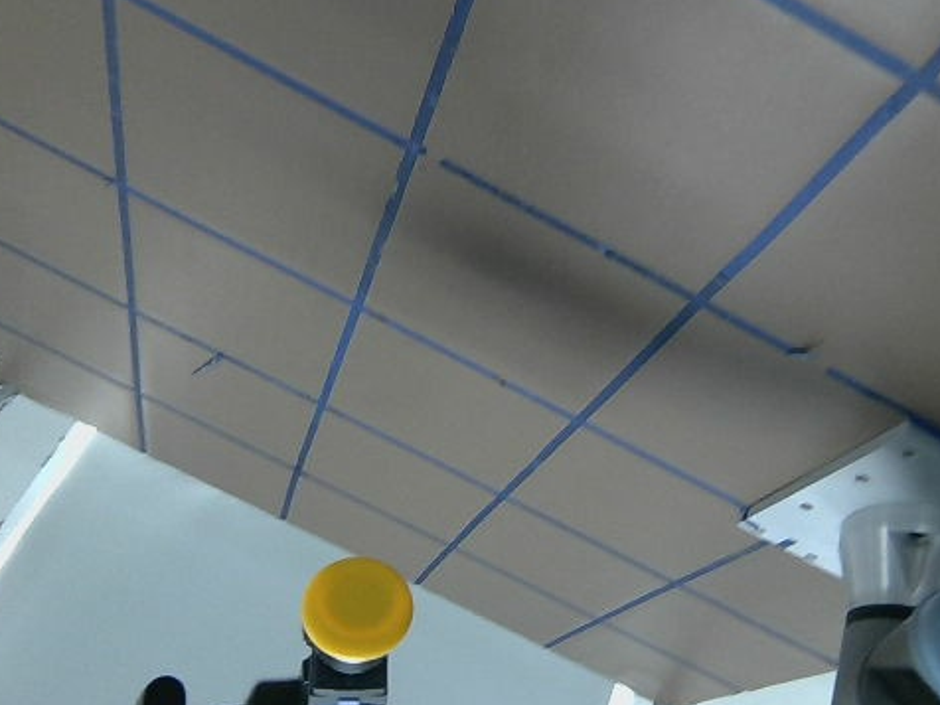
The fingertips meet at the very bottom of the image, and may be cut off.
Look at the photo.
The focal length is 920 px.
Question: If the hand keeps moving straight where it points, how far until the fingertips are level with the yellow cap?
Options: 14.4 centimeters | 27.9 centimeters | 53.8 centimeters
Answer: 27.9 centimeters

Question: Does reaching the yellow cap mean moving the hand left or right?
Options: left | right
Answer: left

